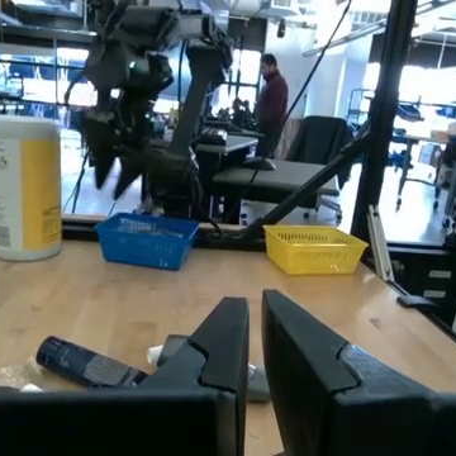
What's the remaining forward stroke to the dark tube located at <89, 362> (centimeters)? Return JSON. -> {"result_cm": 20.5}
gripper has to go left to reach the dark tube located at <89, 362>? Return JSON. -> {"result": true}
